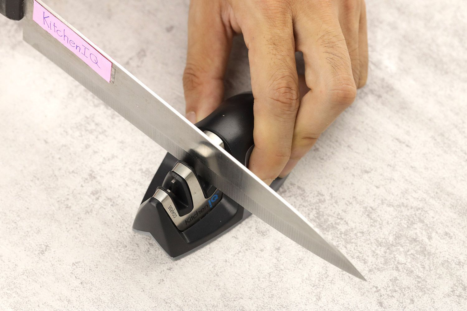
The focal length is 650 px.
If I'm looking through this camera, how far away is the knife sharpener? Use a full sentence.
From where the picture was taken, the knife sharpener is about 30.4 centimeters away.
Who's farther from the camera here, the surface at (449, 68) or the surface at (403, 250)? Use a full sentence.
Checking the surface at (449, 68) against the surface at (403, 250), the farther from the camera turns out to be the surface at (449, 68).
If I drew a straight line from the knife sharpener at (192, 195) to the surface at (403, 250), how long would it be? Use a full sentence.
The knife sharpener at (192, 195) and the surface at (403, 250) sit about 12.0 centimeters from each other.
